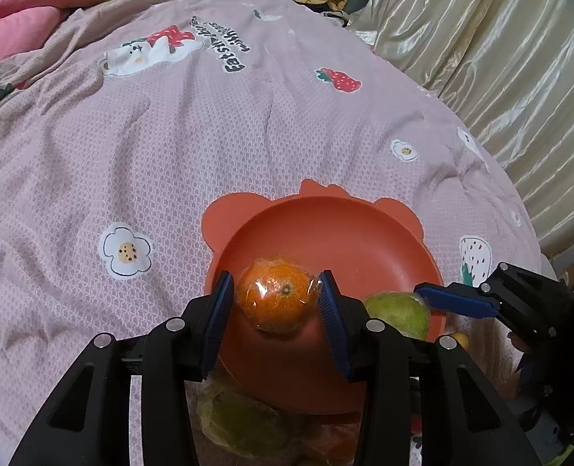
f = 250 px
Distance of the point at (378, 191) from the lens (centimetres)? 20.4 cm
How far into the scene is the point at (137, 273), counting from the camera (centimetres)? 11.8 cm
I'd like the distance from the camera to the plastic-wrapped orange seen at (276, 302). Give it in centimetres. 10.6 cm
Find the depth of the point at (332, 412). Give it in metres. 0.098 m
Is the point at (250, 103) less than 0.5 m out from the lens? yes
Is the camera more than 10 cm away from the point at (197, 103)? yes
